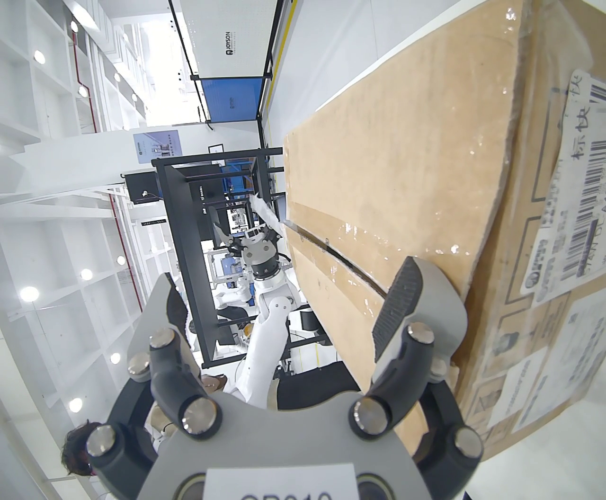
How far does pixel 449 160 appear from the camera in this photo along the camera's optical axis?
7.7cm

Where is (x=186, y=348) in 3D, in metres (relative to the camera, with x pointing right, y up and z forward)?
(-0.035, -0.032, 0.076)

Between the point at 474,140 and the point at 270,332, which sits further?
the point at 270,332

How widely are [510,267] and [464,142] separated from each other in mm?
42

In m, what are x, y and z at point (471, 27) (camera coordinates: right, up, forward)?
(0.056, 0.069, 0.061)

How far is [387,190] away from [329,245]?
3.86 inches

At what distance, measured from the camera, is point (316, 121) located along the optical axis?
195mm

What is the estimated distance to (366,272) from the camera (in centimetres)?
15.0

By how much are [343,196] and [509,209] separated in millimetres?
111

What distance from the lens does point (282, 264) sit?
548 millimetres

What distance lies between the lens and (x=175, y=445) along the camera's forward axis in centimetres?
5.9

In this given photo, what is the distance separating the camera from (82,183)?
3.271 meters

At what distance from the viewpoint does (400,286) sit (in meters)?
0.090

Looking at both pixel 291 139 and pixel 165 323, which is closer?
pixel 165 323

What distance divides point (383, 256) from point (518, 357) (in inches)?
2.77

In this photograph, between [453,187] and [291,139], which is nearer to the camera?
[453,187]

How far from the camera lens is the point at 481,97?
2.42 inches
